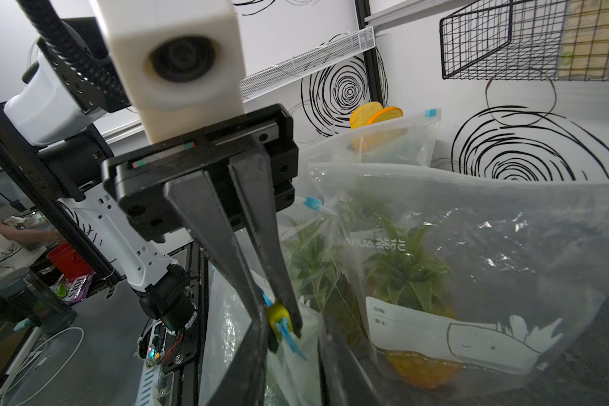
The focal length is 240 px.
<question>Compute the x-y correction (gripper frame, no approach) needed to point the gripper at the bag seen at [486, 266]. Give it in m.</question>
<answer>right by 0.16m and down by 0.06m</answer>
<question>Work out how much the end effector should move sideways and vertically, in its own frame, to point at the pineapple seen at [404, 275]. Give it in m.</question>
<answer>right by 0.11m and down by 0.10m</answer>
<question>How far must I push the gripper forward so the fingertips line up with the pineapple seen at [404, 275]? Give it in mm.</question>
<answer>124mm</answer>
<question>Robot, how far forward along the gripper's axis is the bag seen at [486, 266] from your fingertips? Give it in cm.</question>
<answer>9cm</answer>
